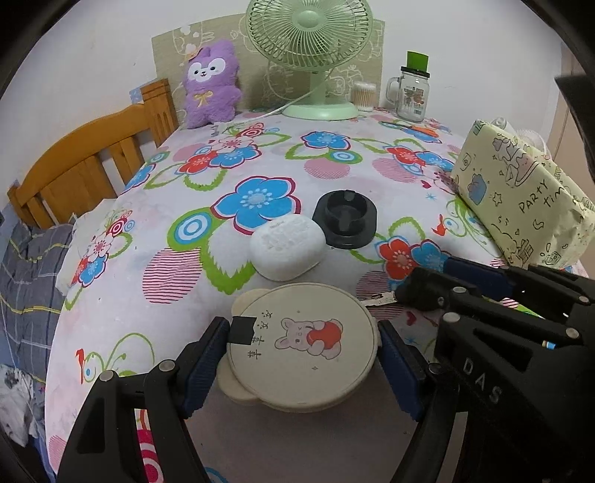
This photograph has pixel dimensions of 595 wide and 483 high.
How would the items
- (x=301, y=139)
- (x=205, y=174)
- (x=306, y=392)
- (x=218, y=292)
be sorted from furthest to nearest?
(x=301, y=139) > (x=205, y=174) > (x=218, y=292) > (x=306, y=392)

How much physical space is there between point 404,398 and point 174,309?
0.145 meters

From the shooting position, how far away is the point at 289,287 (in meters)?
0.128

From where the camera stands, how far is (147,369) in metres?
0.109

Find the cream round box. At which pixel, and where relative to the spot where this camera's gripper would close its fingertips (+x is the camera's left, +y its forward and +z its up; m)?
(301, 346), offset (-0.001, -0.031, -0.005)

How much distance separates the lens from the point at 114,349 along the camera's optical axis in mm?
115

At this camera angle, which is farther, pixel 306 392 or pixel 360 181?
pixel 360 181

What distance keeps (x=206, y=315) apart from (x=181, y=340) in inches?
0.94

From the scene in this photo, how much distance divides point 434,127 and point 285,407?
2.064 ft

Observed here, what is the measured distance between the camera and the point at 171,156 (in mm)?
314

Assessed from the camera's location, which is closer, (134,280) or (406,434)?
(406,434)

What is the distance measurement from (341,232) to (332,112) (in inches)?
13.89

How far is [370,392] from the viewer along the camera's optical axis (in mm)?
104

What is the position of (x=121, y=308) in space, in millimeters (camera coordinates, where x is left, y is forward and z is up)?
(140, 136, -39)

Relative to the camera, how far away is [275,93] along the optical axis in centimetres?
47.1

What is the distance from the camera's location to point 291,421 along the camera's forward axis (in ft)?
0.314

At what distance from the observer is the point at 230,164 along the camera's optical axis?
0.881 feet

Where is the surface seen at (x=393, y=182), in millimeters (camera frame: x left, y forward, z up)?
(-106, 234, 88)
